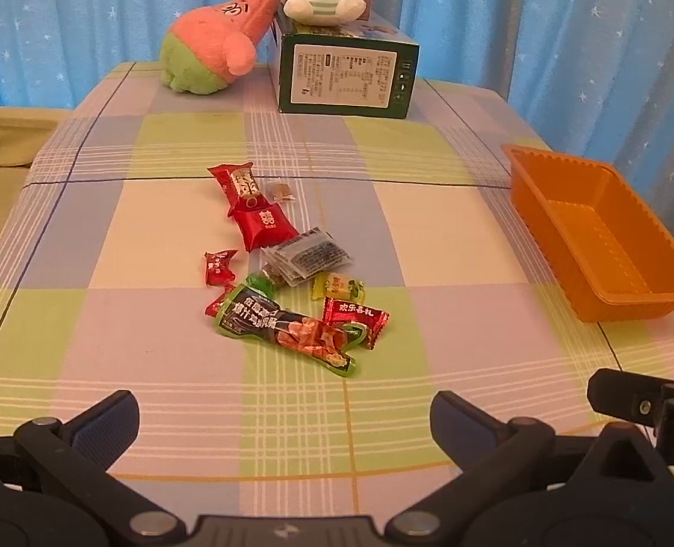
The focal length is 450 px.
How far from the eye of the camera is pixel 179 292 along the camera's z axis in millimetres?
376

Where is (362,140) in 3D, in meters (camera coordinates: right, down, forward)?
(0.038, -0.186, 0.611)

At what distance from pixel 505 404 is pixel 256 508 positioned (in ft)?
0.702

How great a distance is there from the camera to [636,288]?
484mm

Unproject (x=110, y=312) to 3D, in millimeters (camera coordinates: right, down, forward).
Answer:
(-192, 32, 348)

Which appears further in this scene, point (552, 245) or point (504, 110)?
point (504, 110)

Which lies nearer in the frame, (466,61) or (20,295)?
(20,295)

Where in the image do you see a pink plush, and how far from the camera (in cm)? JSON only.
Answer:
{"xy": [215, 41], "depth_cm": 59.8}

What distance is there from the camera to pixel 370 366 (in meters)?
0.354

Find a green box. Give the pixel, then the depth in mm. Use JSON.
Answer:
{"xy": [346, 74], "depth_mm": 615}

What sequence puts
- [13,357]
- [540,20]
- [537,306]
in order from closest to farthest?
[13,357]
[537,306]
[540,20]

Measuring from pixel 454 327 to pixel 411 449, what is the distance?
0.131 metres

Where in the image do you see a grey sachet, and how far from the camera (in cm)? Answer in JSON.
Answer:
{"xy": [310, 254], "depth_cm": 38.9}

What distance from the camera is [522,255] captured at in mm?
488

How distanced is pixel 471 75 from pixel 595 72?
30.3cm

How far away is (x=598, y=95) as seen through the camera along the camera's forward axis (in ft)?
2.819

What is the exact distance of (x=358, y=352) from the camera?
0.361 metres

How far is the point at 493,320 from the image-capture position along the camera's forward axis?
41.0cm

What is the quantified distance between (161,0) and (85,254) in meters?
0.766

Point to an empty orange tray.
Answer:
(659, 290)

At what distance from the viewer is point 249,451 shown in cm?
28.6
